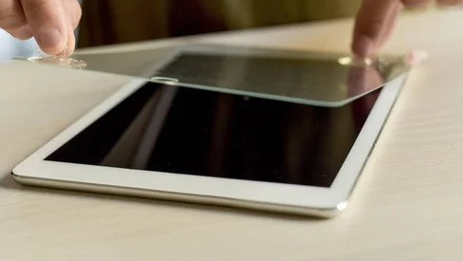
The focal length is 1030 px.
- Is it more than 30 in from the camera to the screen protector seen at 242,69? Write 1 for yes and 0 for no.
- 0
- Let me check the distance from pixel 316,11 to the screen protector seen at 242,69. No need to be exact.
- distance from pixel 316,11 to the screen protector seen at 242,69 is roughly 7 in
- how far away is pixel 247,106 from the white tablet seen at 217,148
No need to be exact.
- Pixel 247,106 lies at a distance from the white tablet seen at 217,148 of about 2 in.
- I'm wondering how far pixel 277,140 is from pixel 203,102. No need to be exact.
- The segment joining pixel 203,102 and pixel 277,140 has a length of 2 in.
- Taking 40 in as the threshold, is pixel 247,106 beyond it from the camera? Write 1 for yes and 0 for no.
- 0
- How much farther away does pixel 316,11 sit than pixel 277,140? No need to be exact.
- The front-to-back separation from pixel 277,140 back to pixel 316,11 is 10 in.
